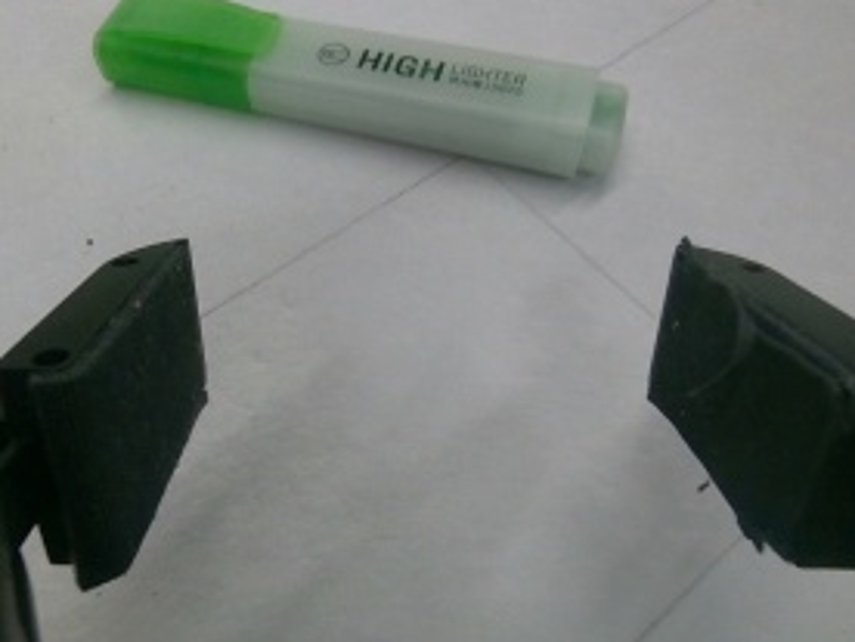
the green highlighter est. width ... 0.022 m
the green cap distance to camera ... 0.150 m
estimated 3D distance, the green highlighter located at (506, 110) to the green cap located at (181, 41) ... 0.074 m
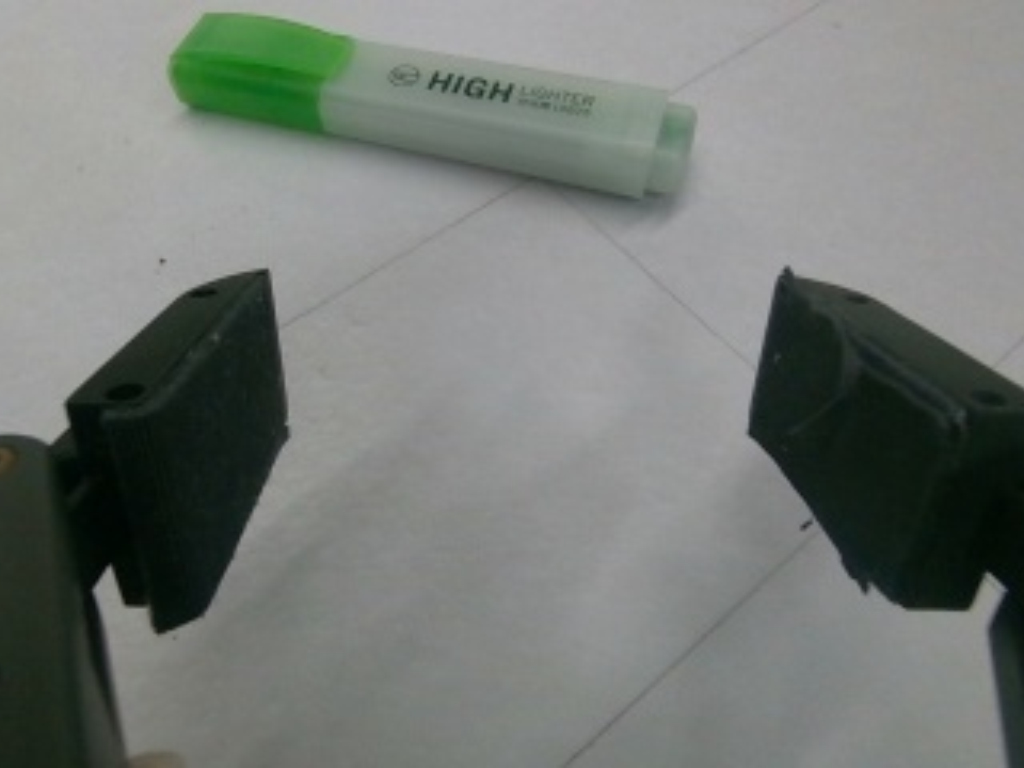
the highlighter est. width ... 0.022 m
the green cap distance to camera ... 0.157 m
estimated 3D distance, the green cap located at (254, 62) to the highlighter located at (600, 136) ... 0.080 m
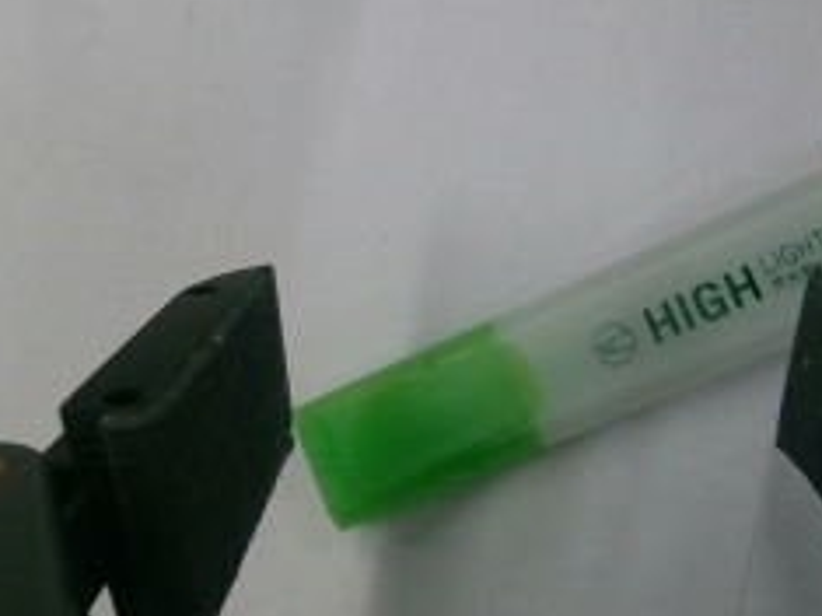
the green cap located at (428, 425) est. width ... 0.023 m
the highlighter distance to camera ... 0.123 m
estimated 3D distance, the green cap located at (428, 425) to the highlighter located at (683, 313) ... 0.046 m
